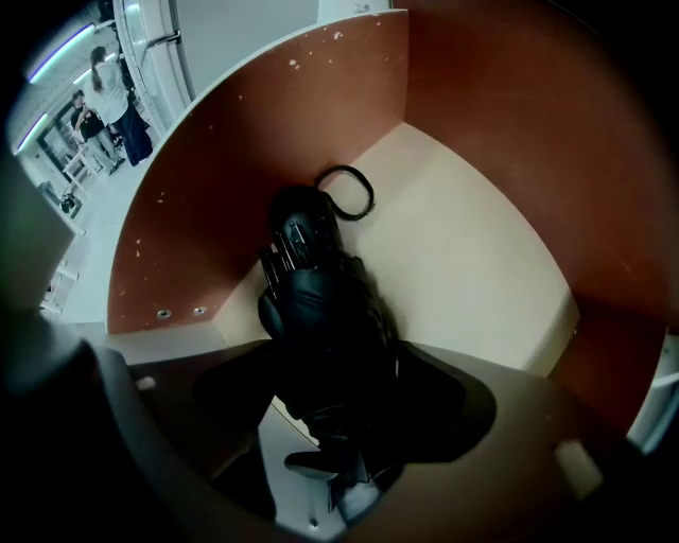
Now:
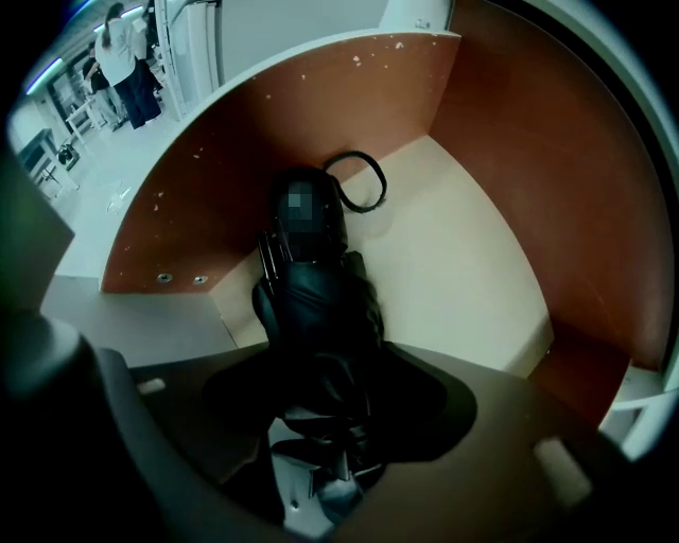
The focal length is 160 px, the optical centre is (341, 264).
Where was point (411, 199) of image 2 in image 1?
[400, 193]
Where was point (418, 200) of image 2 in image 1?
[408, 193]
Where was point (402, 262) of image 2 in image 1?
[402, 260]
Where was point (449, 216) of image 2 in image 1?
[443, 203]
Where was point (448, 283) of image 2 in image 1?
[455, 273]
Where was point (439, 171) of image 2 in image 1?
[424, 157]
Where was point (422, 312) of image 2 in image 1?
[432, 308]
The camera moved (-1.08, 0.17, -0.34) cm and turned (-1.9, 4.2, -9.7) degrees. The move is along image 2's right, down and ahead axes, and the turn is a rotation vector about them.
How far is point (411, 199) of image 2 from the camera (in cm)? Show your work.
Match in image 1: (400, 193)
Lens distortion: small
Without the rotation = (400, 193) rotated by (1.9, -4.2, 9.7) degrees = (399, 198)
Disparity in x = 399 - 411 = -12 px
Pixels from centre = 399 - 341 = 58 px
Depth = (focal length × move right - pixels from centre × move ahead) / disparity = (160 × (-1.08) - 58 × (-0.34)) / (-12) = (-172.8 - (-19.72)) / (-12) = -153.08 / (-12) = 12.8 cm
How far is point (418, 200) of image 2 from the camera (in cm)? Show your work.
Match in image 1: (408, 193)
Lens distortion: too large to triangulate
Estimated depth ≈ 11.9 cm
